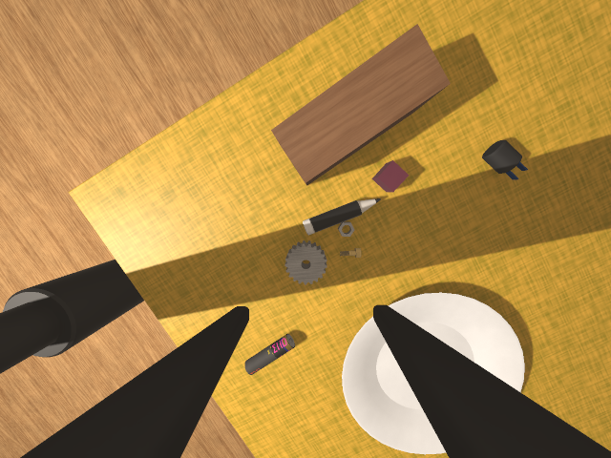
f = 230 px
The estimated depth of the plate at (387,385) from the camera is 29.9 centimetres.
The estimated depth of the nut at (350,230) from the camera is 26.7 centimetres.
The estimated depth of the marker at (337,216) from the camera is 25.5 centimetres.
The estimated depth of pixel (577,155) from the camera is 25.8 centimetres.
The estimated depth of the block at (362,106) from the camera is 19.0 centimetres.
